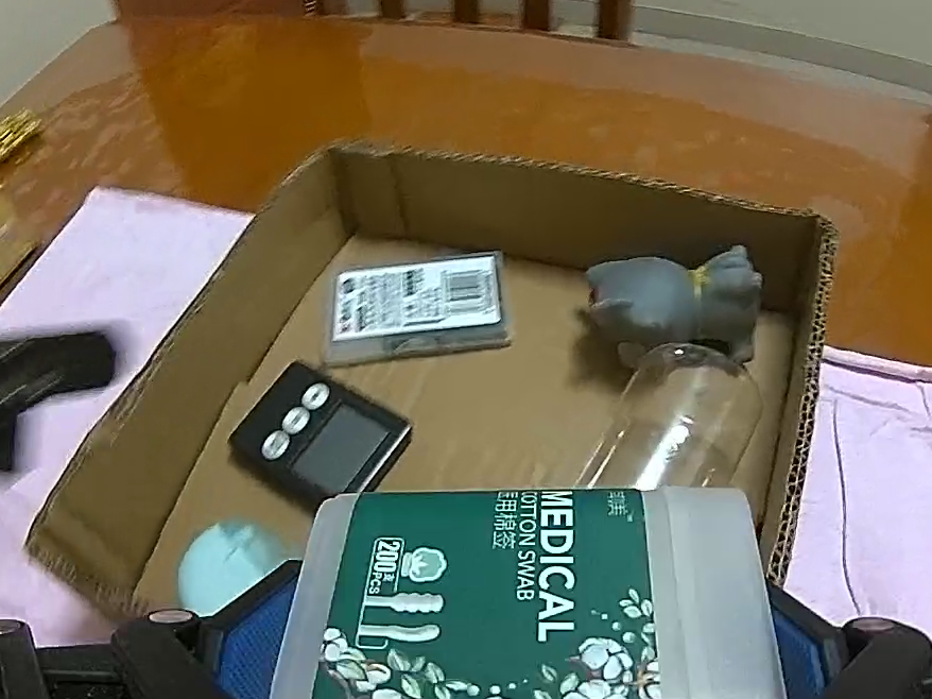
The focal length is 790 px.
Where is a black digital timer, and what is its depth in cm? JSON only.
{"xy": [317, 439], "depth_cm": 32.3}
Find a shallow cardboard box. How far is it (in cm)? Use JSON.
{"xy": [296, 221], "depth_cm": 37.0}
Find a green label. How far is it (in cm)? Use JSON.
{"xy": [508, 625], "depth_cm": 10.4}
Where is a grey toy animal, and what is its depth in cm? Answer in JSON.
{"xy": [680, 301], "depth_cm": 32.2}
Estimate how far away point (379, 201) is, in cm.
39.5
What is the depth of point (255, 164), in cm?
48.9
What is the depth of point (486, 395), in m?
0.350
